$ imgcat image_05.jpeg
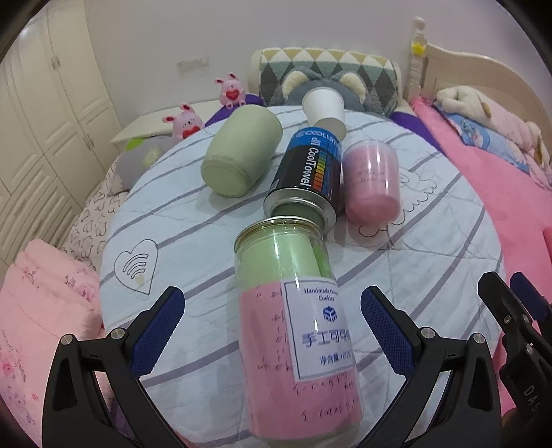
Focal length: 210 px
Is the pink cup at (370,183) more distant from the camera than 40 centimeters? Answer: No
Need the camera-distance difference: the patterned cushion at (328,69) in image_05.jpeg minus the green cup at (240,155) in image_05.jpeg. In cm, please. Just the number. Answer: 53.4
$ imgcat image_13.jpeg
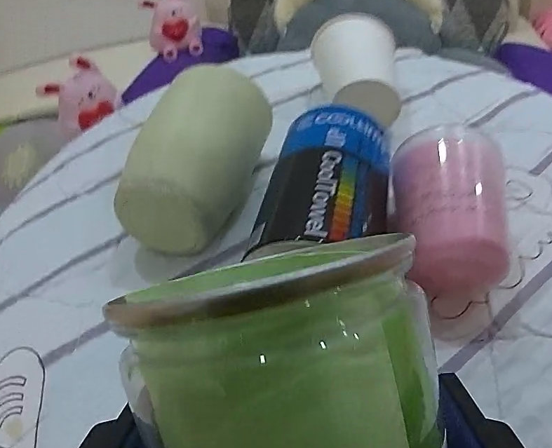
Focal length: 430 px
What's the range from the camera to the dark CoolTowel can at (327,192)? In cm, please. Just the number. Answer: 18.5
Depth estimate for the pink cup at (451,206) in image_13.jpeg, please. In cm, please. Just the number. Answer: 18.2
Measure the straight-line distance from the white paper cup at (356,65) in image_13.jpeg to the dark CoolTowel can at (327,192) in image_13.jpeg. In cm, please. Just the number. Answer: 15.5
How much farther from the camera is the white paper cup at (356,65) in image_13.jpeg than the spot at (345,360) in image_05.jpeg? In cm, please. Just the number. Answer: 21.1
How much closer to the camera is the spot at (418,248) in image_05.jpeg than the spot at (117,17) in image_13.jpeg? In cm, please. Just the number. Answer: 105.8
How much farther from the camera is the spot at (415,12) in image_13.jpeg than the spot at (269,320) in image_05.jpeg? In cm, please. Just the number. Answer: 68.6
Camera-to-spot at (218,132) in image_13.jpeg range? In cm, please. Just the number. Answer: 23.8
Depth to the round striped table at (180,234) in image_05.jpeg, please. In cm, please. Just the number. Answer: 21.2
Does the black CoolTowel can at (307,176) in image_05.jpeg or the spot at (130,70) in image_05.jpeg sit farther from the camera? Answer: spot at (130,70) in image_05.jpeg
